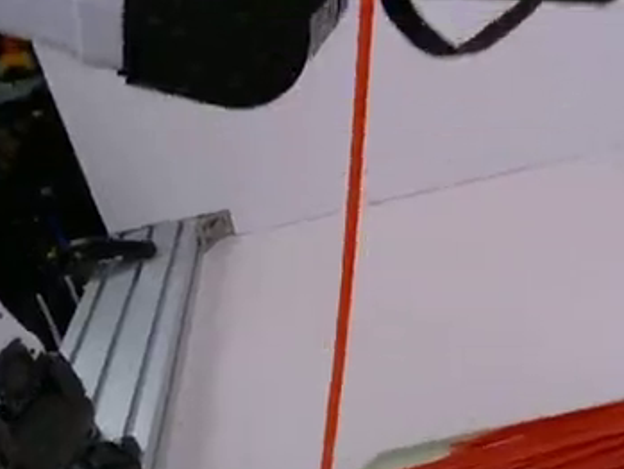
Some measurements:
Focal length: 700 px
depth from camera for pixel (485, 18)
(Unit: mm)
786 mm

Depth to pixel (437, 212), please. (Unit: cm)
84.2 cm

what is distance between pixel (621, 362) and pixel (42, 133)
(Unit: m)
1.444 m

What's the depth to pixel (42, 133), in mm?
1659 mm

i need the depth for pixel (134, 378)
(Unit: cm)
65.0 cm

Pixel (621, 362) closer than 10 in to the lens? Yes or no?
No

